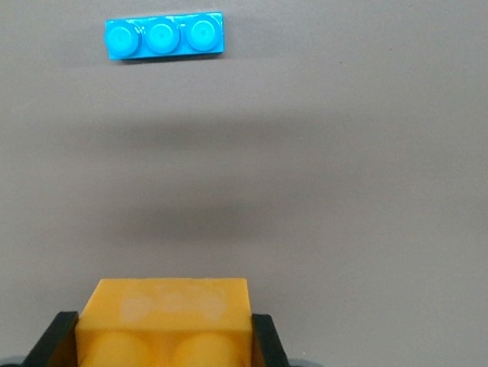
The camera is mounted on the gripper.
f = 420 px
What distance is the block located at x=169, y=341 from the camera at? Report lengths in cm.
13.7 centimetres
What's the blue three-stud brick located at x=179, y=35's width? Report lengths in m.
0.032 metres
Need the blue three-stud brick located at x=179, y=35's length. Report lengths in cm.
9.1 centimetres
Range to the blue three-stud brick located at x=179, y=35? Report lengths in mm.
326 millimetres
